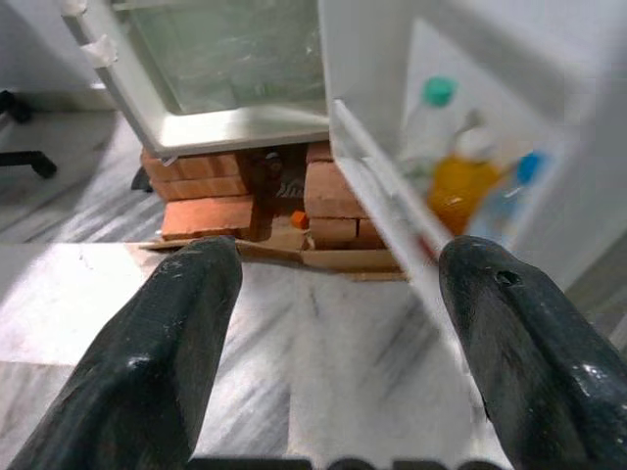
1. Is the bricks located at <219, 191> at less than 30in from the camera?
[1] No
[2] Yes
1
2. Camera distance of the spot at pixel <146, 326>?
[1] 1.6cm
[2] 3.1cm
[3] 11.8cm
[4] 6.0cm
4
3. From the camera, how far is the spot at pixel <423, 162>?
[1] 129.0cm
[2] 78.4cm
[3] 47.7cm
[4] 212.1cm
3
